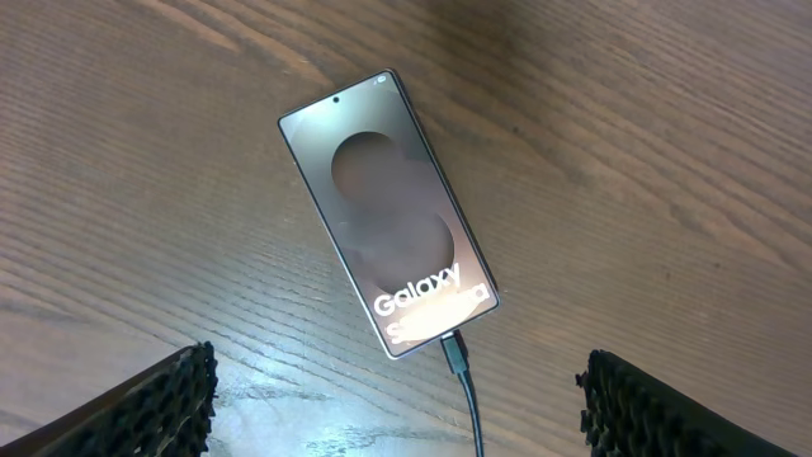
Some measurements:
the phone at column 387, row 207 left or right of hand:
left
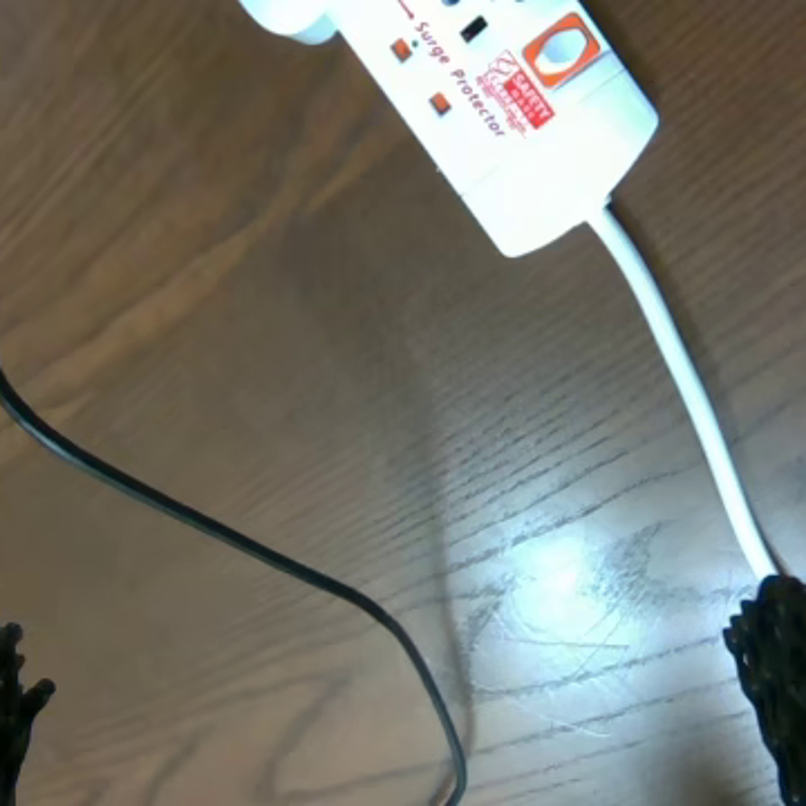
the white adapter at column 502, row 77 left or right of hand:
right
